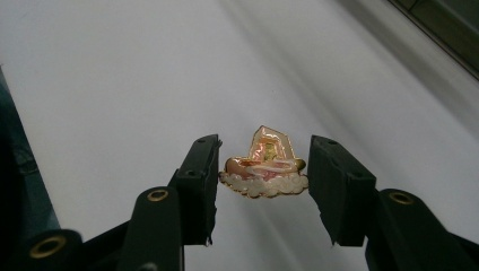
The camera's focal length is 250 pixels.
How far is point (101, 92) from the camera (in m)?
0.180
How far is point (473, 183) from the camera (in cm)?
14.4
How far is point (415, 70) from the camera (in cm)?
16.7
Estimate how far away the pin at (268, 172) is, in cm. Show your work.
Actual span: about 2.5 cm
Edge pixels: (246, 196), (292, 148)
Span in the image = sqrt((292 - 246)^2 + (196 - 148)^2) = 66 px
Distance = focal length * actual span / span in the image = 250 * 2.5 / 66 = 9.5 cm
